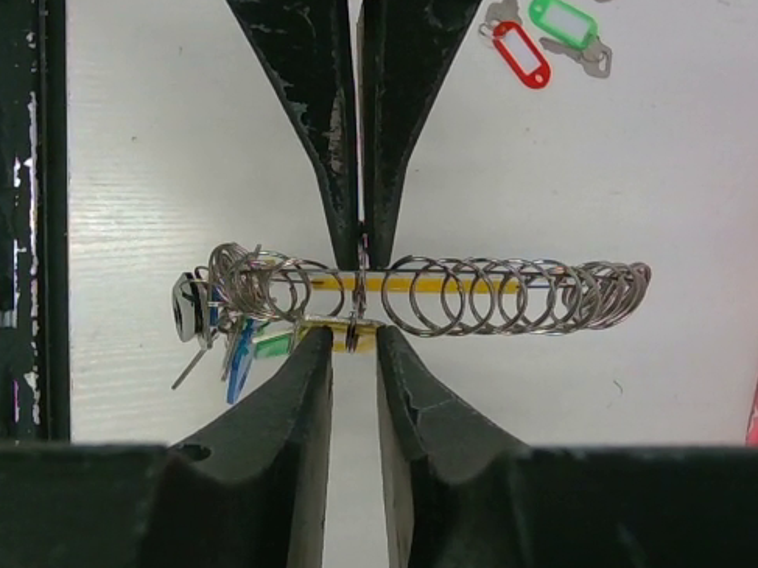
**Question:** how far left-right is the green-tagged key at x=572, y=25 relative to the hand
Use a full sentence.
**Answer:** The left/right gap between the gripper fingers and the green-tagged key at x=572, y=25 measures 14.2 cm right.

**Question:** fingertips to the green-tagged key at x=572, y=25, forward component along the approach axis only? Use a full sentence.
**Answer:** For the fingertips to be even with the green-tagged key at x=572, y=25, the arm must advance 29.4 cm.

